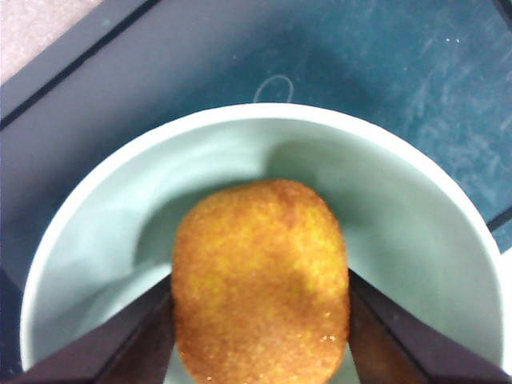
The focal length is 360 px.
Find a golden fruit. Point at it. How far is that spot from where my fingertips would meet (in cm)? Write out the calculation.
Where the fingertips would meet: pixel (264, 279), depth ≈ 12.3 cm
Golden fruit: pixel (261, 282), depth ≈ 8.7 cm
Ahead = object depth - fingertip depth = 8.7 - 12.3 = -3.6 cm
Right of the fingertips ≈ -0.1 cm
Down from the fingertips ≈ -0.8 cm
Total distance = √(ahead² + right² + down²) = √((-3.6)² + (-0.1)² + (-0.8)²) = 3.7 cm
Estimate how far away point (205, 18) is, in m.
0.139
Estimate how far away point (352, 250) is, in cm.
13.6
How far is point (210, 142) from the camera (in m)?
0.105
